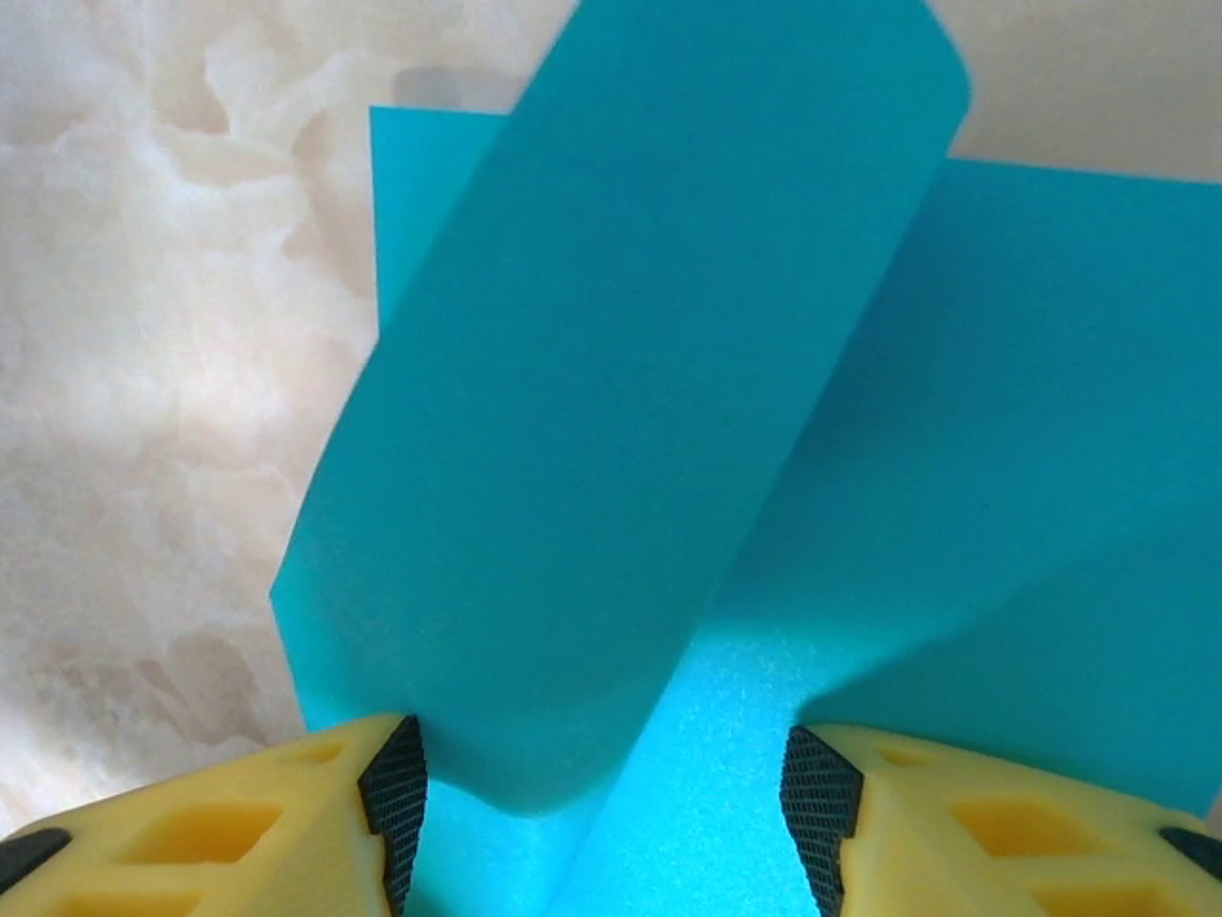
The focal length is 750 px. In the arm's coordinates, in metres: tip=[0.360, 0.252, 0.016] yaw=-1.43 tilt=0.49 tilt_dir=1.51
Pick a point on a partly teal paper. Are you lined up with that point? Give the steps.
Partly teal paper: pixel (642, 285)
Where the gripper would land: (634, 725)
Error right in the picture ≈ 0.000 m
Error up in the picture ≈ 0.056 m
Picture right, in the arm's axes = (cos(yaw), sin(yaw)) = (cos(-1.43), sin(-1.43)) = (0.140, -0.990)
Picture up, in the arm's axes = (-sin(yaw), cos(yaw)) = (0.990, 0.140)
Move = error right · picture right + error up · picture up = 0.000 · (0.140, -0.990) + 0.056 · (0.990, 0.140) = (0.055, 0.008) m
Target = tip + move = (0.360, 0.252) + (0.055, 0.008) = (0.415, 0.260) m
Length of the move = √(0.055² + 0.008²) = 0.056 m
Lined up (within 0.02 m)? 0.056 ≥ 0.02, so no
